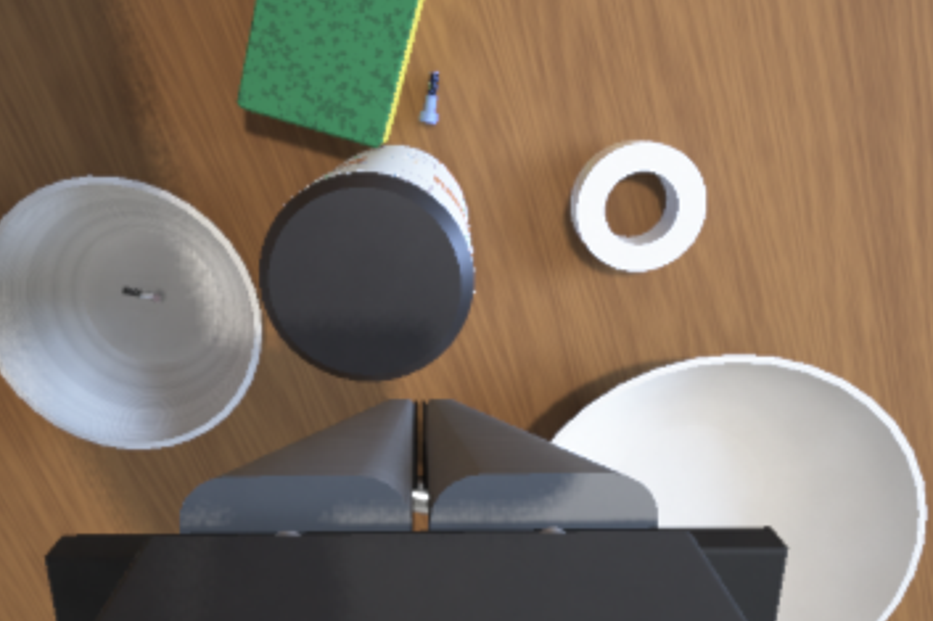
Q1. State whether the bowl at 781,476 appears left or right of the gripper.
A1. Hmm, right.

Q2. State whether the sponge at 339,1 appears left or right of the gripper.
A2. Hmm, left.

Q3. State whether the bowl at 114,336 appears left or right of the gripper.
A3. Hmm, left.

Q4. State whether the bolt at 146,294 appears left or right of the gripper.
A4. Hmm, left.

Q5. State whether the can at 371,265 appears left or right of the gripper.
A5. Hmm, left.

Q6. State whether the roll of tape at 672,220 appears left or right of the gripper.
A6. Hmm, right.

